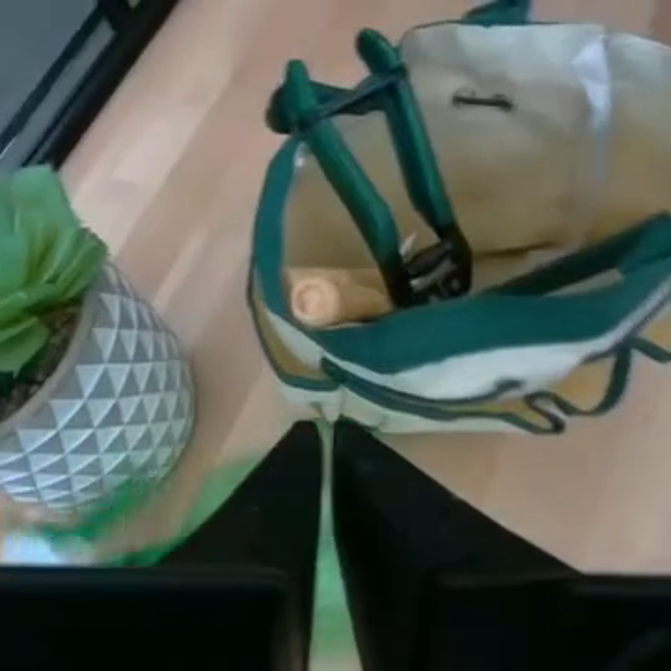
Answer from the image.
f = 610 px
[request] Moving the wooden tool handle at pixel <332, 295> toward the white plant pot at pixel <36, 403>: is that a move to the left or to the right in this view? Return JSON.
[reply] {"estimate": "left"}
[request] For reaching the white plant pot at pixel <36, 403>, does the wooden tool handle at pixel <332, 295> go up or down in the picture? Return JSON.
[reply] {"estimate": "down"}
